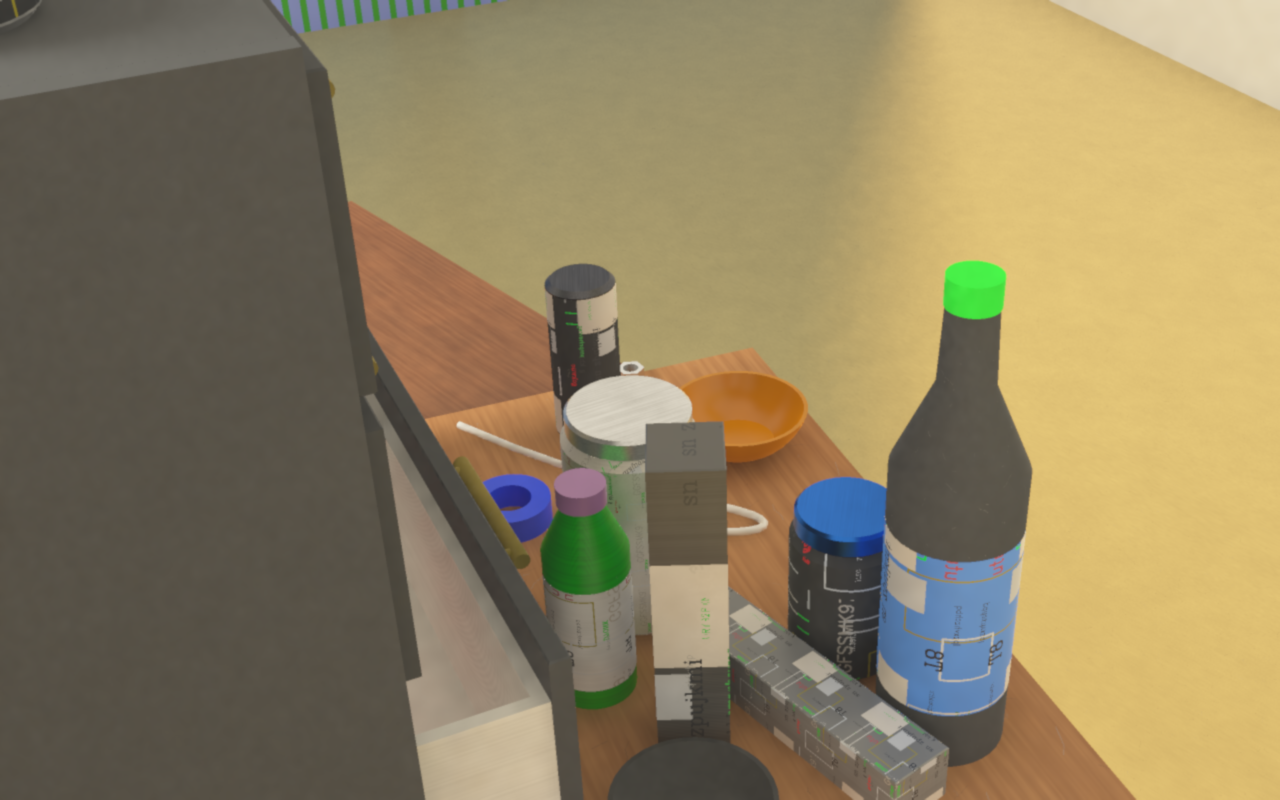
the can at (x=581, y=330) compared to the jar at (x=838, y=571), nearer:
The jar.
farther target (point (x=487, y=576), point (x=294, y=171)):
Point (x=487, y=576).
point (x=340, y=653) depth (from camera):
26.1 in.
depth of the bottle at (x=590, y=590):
34.9 in.
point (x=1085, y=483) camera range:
92.8 in.
